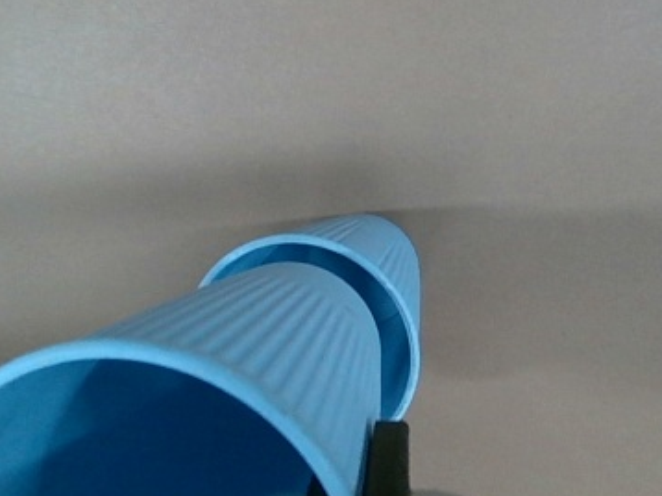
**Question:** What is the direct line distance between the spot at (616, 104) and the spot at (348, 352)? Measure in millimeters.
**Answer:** 204

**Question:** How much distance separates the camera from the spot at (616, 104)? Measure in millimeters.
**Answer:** 302

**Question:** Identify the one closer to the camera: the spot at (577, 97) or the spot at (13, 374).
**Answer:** spot at (13, 374)

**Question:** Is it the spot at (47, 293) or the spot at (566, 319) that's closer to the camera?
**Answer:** spot at (566, 319)

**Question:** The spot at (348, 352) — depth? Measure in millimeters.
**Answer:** 163

